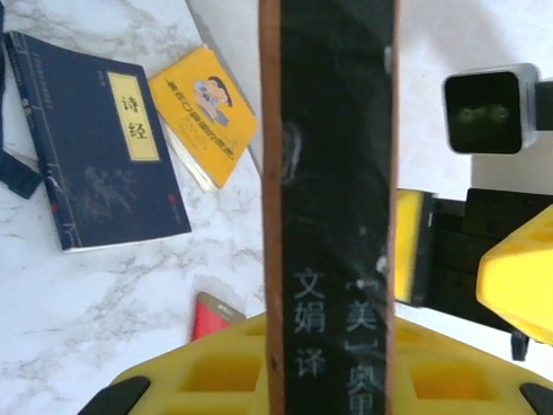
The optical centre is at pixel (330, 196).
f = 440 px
Vector, fingertips to the red packet, camera axes x right, y up, z backward, cm. -11.9, -9.3, -35.8
What move, in cm along the camera axes (x right, y up, z backward), would bring the gripper's fingertips exactly to the navy-blue booklet? -19.9, 5.7, -29.1
